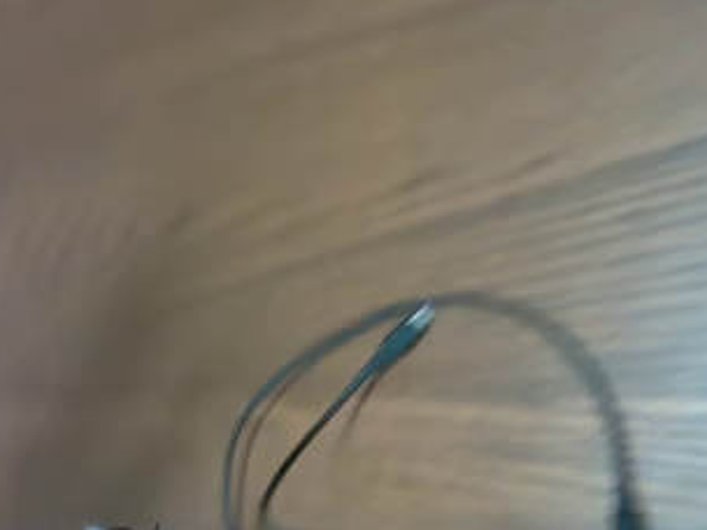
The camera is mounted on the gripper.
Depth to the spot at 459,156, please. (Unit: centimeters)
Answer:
39.2 centimeters or so.
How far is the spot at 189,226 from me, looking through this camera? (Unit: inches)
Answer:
It's roughly 20.1 inches from the lens.
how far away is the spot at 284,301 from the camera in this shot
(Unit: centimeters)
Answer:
The spot at 284,301 sits about 45.4 centimeters away.
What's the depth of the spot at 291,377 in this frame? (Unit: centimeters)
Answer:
I'd say 44.3 centimeters.
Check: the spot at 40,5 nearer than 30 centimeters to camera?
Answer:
No
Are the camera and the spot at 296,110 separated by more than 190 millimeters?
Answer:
Yes
